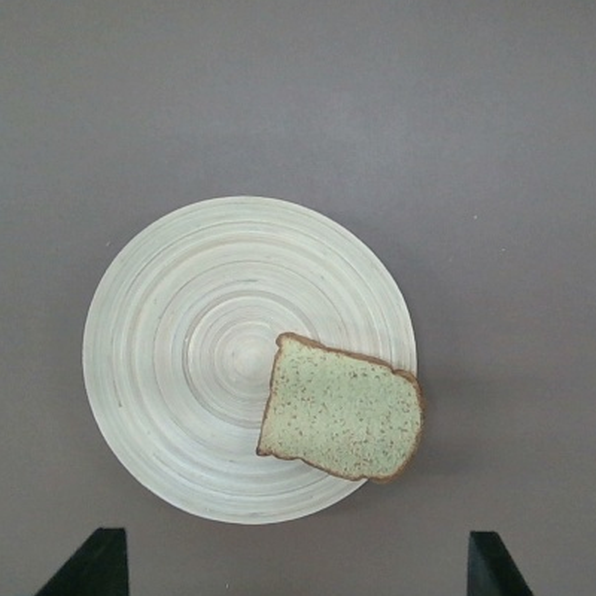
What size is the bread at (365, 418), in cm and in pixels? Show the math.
Physical size ≈ 13.9 cm
Edge pixels: (270, 393), (420, 433)
Size in pixels = √((420 − 270)² + (433 − 393)²) = 155 px
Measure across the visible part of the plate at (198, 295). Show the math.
Physical size ≈ 30.0 cm
Edge pixels: (174, 504), (311, 211)
Size in pixels = √((311 − 174)² + (504 − 211)²) = 323 px
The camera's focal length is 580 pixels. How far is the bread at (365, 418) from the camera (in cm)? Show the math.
Distance = focal length × physical size ÷ size in pixels = 580 × 13.9 ÷ 155 = 52.0 cm
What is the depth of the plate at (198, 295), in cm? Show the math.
Distance = focal length × physical size ÷ size in pixels = 580 × 30.0 ÷ 323 = 53.9 cm
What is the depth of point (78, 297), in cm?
54.8
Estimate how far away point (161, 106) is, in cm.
52.1
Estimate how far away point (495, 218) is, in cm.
52.9
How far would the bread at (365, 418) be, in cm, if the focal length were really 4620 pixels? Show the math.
Distance = focal length × physical size ÷ size in pixels = 4620 × 13.9 ÷ 155 = 414.3 cm
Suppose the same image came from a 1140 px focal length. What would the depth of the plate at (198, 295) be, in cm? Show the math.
Distance = focal length × physical size ÷ size in pixels = 1140 × 30.0 ÷ 323 = 105.9 cm
